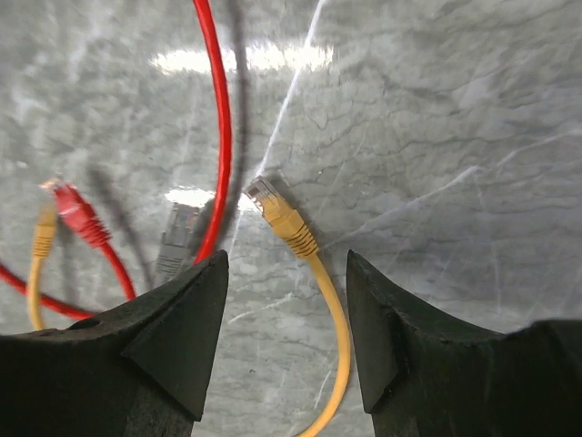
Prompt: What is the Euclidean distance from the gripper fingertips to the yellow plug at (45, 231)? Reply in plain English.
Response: Around 6.0 inches to the yellow plug at (45, 231).

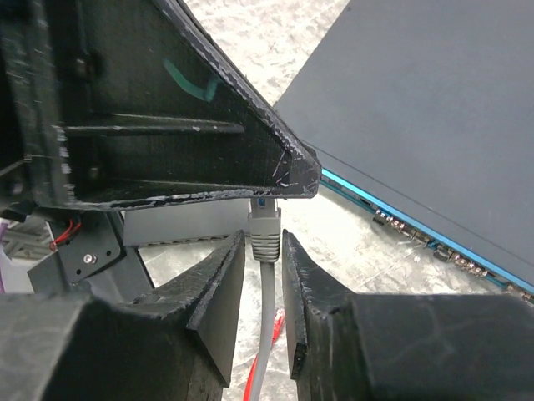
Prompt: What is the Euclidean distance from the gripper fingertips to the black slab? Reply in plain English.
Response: Around 10.5 inches to the black slab.

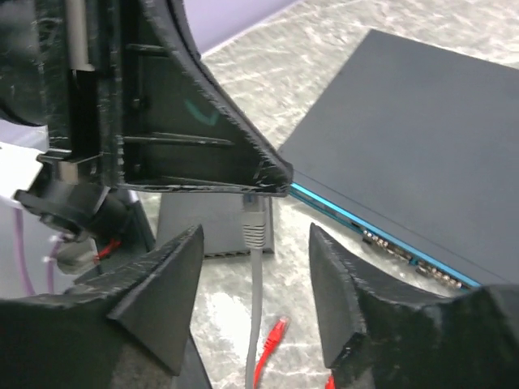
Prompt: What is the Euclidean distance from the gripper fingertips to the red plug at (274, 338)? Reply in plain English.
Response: Around 10.2 inches to the red plug at (274, 338).

